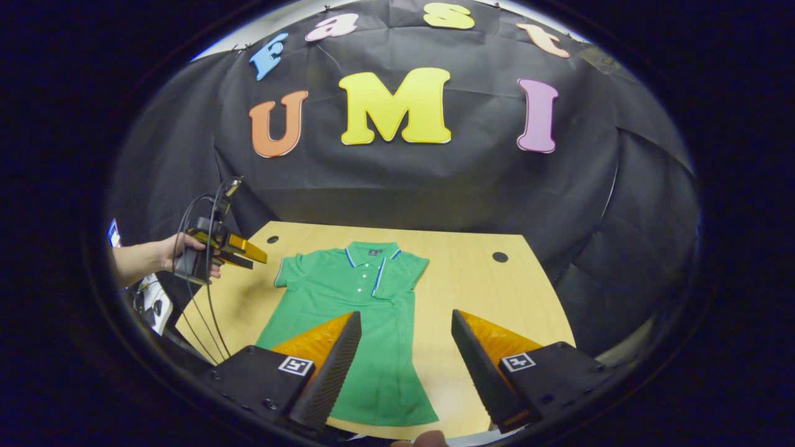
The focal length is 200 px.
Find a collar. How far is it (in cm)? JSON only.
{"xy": [390, 250], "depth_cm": 62.8}
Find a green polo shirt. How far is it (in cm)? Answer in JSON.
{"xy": [360, 278], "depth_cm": 51.9}
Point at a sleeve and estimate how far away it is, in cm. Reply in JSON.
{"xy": [401, 272], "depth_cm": 53.2}
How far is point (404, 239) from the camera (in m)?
0.697
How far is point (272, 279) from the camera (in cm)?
50.3
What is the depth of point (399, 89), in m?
0.481
